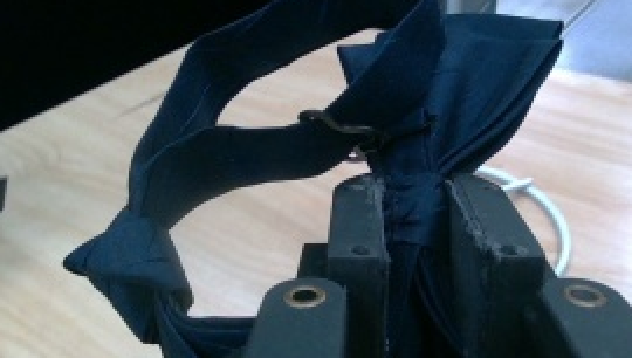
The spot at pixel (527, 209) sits 32.5 cm from the camera.
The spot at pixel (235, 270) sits 31.6 cm from the camera.
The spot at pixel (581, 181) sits 34.3 cm from the camera.
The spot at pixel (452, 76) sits 12.0 cm from the camera.
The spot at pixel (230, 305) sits 29.4 cm from the camera.
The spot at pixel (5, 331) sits 30.1 cm from the camera.
